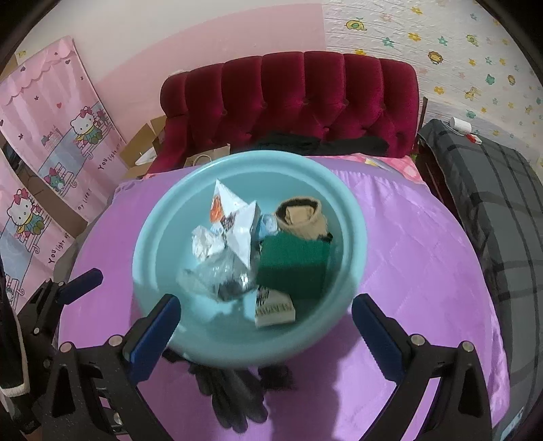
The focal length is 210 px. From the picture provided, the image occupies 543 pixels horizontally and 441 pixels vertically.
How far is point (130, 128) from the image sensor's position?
1063 mm

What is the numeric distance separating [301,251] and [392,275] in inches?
5.41

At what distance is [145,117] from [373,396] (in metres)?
1.55

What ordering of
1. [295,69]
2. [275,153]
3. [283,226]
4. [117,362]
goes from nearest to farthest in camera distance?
[117,362], [283,226], [275,153], [295,69]

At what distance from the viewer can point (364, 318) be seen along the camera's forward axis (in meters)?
0.09

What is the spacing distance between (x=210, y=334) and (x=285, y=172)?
0.732 ft

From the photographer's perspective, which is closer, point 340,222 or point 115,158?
point 340,222

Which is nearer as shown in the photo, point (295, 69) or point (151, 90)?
point (295, 69)

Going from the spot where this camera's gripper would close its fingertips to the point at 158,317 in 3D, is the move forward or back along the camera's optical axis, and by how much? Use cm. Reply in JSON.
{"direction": "back", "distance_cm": 4.6}

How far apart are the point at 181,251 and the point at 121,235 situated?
0.20m

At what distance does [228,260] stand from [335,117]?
0.81m

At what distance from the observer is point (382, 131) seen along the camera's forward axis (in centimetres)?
74.0

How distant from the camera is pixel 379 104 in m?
0.67

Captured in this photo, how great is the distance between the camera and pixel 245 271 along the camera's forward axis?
0.24 m

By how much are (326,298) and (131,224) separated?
40.0 cm

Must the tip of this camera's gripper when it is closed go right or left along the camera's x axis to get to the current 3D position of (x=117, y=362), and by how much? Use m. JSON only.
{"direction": "left", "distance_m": 0.056}

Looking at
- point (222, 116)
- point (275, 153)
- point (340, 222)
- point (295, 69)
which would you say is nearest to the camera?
point (340, 222)

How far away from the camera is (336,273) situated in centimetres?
19.7

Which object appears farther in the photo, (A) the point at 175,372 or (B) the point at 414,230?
(B) the point at 414,230

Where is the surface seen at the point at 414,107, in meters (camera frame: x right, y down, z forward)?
(0.640, -0.558, 0.615)

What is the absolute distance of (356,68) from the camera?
60.0cm

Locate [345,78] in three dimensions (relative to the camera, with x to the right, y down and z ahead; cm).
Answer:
(32.1, -64.9, 64.1)

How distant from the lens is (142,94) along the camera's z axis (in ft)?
2.84

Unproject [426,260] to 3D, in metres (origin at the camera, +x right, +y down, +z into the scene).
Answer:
(0.227, 0.037, 0.234)

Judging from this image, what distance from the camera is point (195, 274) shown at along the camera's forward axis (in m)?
0.29

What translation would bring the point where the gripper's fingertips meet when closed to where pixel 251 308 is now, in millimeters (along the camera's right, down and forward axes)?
(-22, 57, 127)

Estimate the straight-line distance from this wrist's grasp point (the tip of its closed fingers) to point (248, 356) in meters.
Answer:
0.07
